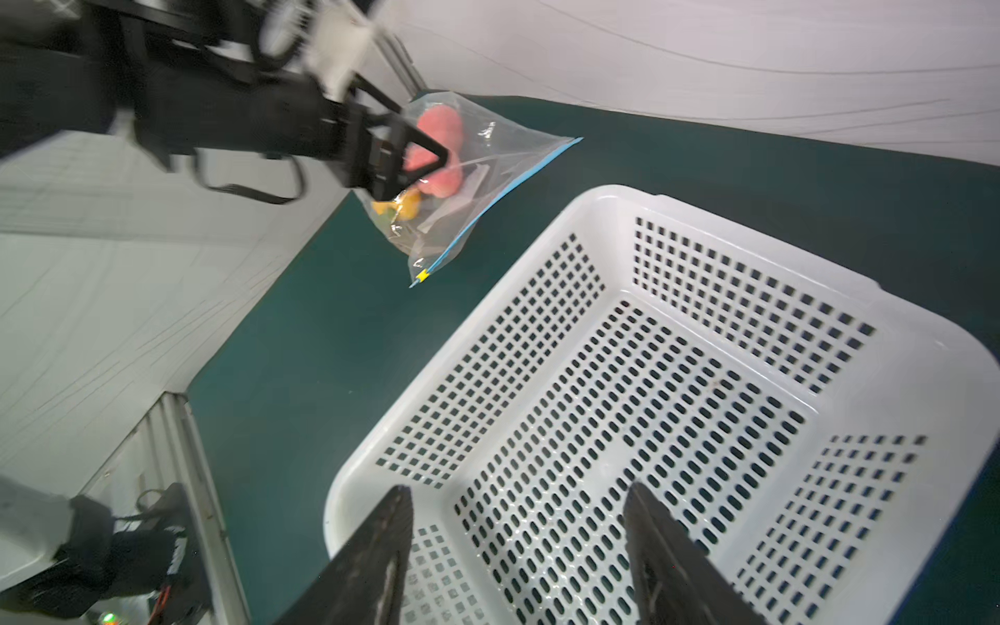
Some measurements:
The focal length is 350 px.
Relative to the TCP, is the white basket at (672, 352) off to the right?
yes
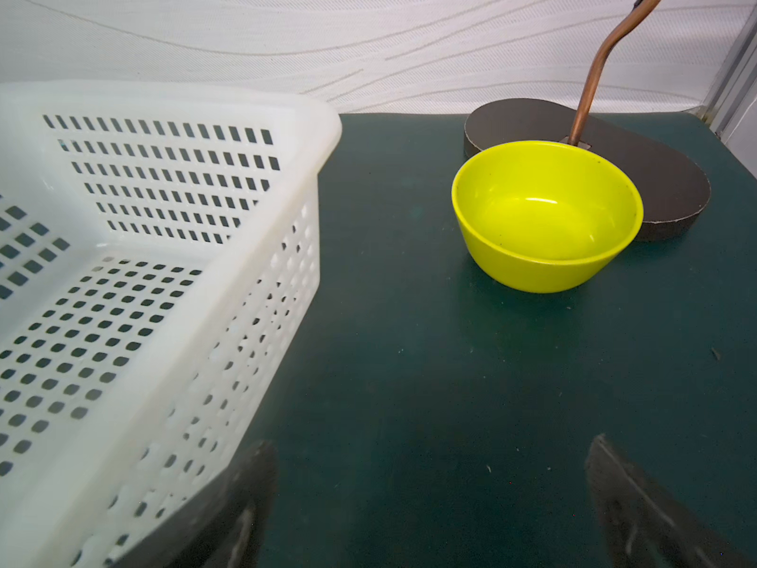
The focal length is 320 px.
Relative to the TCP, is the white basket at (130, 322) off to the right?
no
